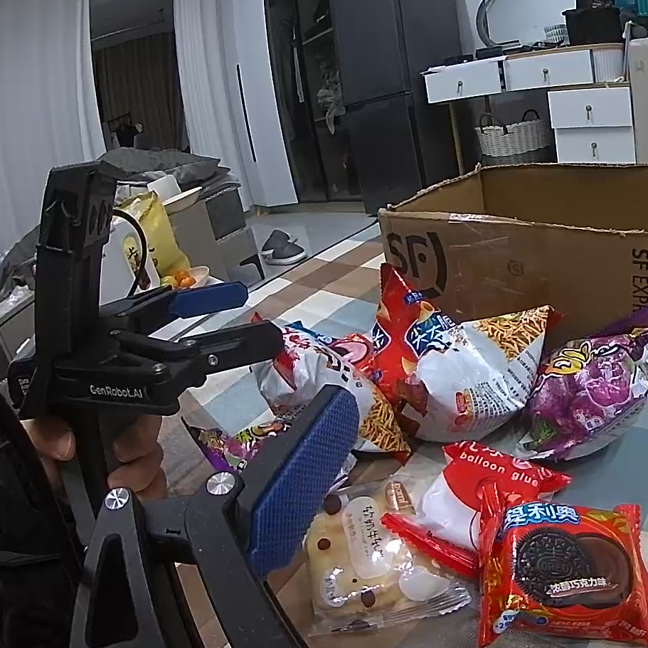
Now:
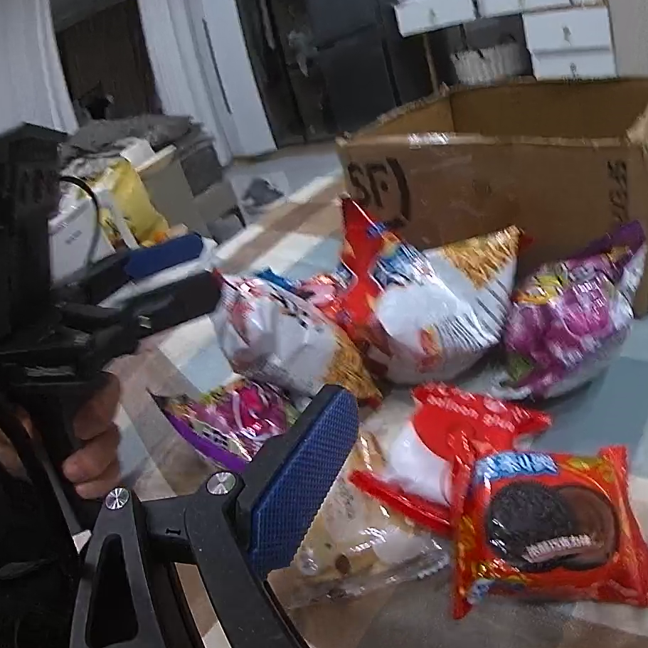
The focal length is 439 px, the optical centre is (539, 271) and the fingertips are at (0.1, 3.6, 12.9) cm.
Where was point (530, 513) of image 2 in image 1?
[553, 555]
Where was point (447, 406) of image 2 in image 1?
[477, 462]
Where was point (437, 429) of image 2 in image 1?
[467, 481]
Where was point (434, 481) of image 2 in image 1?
[463, 527]
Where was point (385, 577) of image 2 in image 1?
[409, 612]
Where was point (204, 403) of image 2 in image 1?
[238, 439]
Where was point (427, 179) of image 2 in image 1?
[464, 255]
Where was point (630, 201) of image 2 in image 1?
out of view
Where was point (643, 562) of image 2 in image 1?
out of view
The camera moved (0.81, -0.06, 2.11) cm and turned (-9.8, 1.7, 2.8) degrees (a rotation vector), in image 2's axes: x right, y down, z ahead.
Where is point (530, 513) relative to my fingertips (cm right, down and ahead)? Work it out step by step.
In image 1: (553, 555)
Lens distortion: too large to triangulate
Estimated depth ≈ 12.0 cm
Right of the camera ≈ -0.3 cm
Down from the camera ≈ 7.4 cm
Offset = (right, down, depth) - fingertips = (-0.3, 7.4, 12.0) - (0.1, 3.6, 12.9) = (-0.4, 3.8, -0.9) cm
Is that point where the fingertips would close? no
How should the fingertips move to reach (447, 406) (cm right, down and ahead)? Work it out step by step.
In image 1: (477, 462)
Lens distortion: noticeable, but triangulation still works here
Without the rotation = (477, 462) rotated by (9.8, -1.7, -2.8) degrees = (475, 382)
Parallax in x = 475 - 447 = 28 px
Pixels from centre = 475 - 539 = -64 px
Depth = (focal length × move right - pixels from centre × move ahead) / parallax = (439 × 0.81 - (-64) × 2.11) / 28 = (355.59 - (-135.04)) / 28 = 490.63 / 28 = 17.5 cm
Right of the camera ≈ -3.8 cm
Down from the camera ≈ 5.7 cm
Offset = (right, down, depth) - fingertips = (-3.8, 5.7, 17.5) - (0.1, 3.6, 12.9) = (-3.9, 2.1, 4.6) cm
Is that point where the fingertips would close? no
